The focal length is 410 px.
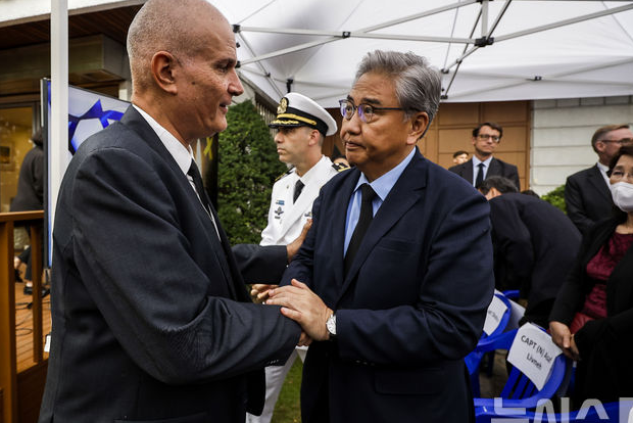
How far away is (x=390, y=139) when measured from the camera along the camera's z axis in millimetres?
1473

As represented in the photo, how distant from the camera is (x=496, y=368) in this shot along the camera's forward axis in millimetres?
4311

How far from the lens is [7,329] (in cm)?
251

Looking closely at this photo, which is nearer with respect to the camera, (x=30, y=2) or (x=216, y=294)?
(x=216, y=294)

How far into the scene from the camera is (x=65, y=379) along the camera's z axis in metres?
1.03

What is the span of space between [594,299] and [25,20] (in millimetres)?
6217

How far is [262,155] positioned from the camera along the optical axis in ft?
20.1

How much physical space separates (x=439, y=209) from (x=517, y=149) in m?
9.25

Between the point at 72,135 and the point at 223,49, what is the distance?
1555 millimetres

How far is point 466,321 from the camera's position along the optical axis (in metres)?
1.27

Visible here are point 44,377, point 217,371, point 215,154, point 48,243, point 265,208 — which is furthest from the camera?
point 265,208

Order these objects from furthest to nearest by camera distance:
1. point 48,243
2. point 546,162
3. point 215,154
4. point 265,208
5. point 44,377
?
1. point 546,162
2. point 265,208
3. point 215,154
4. point 44,377
5. point 48,243

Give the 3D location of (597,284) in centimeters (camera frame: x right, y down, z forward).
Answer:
(171, 44, 254)

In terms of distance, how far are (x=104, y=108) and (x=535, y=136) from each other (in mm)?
9372

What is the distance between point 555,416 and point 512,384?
69 cm

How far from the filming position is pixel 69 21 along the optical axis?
4.61 metres

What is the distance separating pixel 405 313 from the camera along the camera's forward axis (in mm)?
1268

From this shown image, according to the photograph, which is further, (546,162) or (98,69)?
(546,162)

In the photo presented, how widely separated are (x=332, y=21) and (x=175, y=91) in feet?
15.0

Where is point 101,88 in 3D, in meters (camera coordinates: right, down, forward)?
(-3.13, -1.79, 5.82)

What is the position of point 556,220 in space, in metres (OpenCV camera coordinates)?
(1.99, 0.07, 3.46)

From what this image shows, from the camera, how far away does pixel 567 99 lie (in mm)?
9085

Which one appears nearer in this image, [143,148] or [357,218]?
[143,148]
